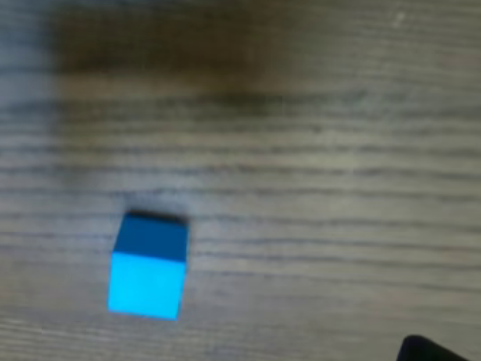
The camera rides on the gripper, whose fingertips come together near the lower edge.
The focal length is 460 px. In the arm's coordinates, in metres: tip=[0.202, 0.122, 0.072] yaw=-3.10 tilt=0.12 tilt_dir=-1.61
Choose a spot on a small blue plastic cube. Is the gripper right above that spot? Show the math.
Small blue plastic cube: pixel (148, 274)
Going straight down, the gripper lands at: (190, 188)
Error right in the image: about -0.015 m
Error up in the image: about -0.023 m
Image right, in the arm's axes = (cos(yaw), sin(yaw)) = (cos(-3.10), sin(-3.10)) = (-0.999, -0.042)
Image up, in the arm's axes = (-sin(yaw), cos(yaw)) = (0.042, -0.999)
Move = error right * image right + error up * image up = -0.015 * (-0.999, -0.042) + (-0.023) * (0.042, -0.999) = (0.014, 0.024) m
Goal = tip + move = (0.202, 0.122) + (0.014, 0.024) = (0.216, 0.146) m
Distance to move = sqrt(0.014^2 + 0.024^2) = 0.028 m
Lined up (within 0.02 m)? 0.028 >= 0.02, so no
